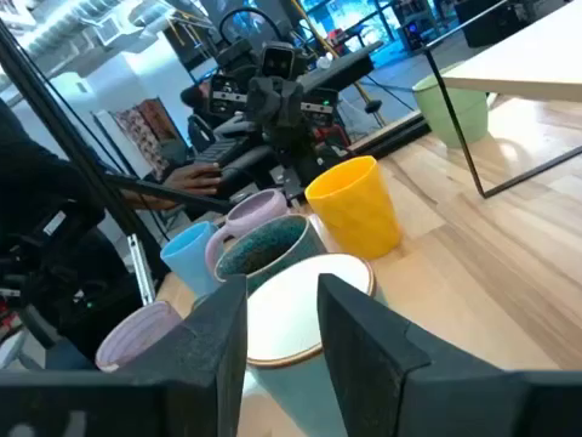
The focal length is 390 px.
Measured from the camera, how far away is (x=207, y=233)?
1.890ft

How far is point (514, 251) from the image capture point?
362mm

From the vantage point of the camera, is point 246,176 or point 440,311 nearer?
point 440,311

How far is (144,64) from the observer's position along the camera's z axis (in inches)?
153.81

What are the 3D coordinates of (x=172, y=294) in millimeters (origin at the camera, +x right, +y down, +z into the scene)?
(-206, 131, 664)

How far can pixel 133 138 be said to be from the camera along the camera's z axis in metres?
3.491

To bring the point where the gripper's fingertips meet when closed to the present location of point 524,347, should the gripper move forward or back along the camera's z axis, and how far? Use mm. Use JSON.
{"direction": "forward", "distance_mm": 168}

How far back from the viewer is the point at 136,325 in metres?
0.403

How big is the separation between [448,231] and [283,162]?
389 mm

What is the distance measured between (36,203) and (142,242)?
0.207 m

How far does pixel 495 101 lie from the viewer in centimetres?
68.9

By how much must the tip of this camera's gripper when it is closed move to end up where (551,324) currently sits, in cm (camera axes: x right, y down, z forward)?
(17.6, 5.3, 17.4)

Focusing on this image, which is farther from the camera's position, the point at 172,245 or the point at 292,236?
the point at 172,245

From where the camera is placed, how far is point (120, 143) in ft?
11.363

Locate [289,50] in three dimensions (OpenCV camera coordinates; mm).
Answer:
(-4, -239, 562)

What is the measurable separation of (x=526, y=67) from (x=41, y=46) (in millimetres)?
4492

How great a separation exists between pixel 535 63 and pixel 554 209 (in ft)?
0.511

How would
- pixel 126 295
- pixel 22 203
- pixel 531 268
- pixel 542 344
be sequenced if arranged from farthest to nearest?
pixel 126 295 → pixel 22 203 → pixel 531 268 → pixel 542 344

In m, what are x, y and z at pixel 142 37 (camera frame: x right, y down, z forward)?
(-1.517, -1.851, 3.858)

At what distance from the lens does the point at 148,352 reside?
61mm

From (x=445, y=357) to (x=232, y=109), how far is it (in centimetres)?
53.5

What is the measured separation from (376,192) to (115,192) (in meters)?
0.523

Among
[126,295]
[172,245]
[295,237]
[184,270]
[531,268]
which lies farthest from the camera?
[126,295]

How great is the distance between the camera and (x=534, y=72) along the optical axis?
276mm

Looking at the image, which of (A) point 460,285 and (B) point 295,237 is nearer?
(A) point 460,285

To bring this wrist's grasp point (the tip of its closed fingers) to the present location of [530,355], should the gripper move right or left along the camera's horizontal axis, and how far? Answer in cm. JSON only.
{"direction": "right", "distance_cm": 15.6}

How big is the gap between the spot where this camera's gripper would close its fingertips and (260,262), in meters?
0.302
